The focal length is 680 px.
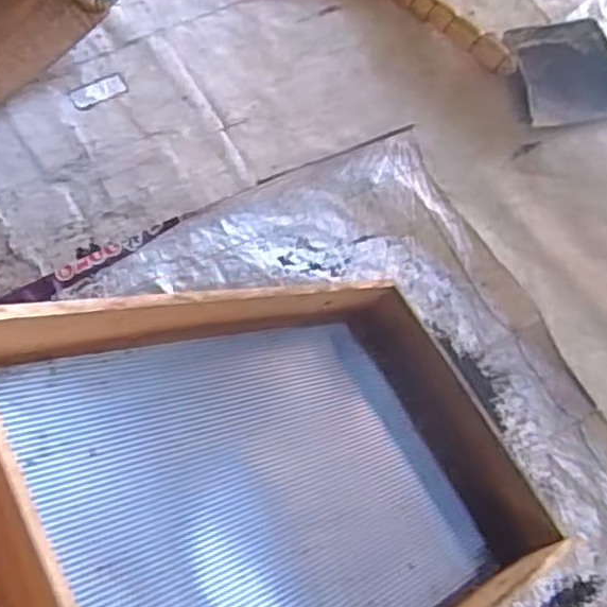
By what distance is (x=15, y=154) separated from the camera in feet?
4.256

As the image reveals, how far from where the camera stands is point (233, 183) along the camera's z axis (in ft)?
4.537

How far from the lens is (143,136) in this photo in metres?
1.395

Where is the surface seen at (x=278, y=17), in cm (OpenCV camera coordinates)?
(-7.6, -59.7, 155.9)

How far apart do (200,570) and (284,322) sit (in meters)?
0.440

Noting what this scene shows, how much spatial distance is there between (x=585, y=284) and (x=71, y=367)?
1.022 metres

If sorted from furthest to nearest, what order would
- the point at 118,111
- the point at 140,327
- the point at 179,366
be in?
the point at 118,111, the point at 179,366, the point at 140,327

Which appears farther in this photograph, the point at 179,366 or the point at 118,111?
the point at 118,111

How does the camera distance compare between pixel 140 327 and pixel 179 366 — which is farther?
pixel 179 366

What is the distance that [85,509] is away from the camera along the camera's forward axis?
680 mm

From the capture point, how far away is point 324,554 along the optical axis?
0.887 meters

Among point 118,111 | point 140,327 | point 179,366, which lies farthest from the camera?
point 118,111

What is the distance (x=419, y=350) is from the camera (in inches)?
46.99

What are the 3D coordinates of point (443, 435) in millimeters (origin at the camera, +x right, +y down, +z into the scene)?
(210, 221, 1168)

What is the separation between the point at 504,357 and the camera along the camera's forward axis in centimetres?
133.5

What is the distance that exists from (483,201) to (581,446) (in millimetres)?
497

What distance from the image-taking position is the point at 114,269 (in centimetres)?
125.7

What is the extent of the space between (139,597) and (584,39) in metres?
1.406

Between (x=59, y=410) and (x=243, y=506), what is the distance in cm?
27.9

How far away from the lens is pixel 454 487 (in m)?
1.146

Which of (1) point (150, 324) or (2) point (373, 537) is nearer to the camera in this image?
(1) point (150, 324)

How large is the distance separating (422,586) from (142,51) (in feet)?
3.826

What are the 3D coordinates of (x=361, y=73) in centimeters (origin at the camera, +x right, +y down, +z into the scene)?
(9.3, -46.0, 153.5)
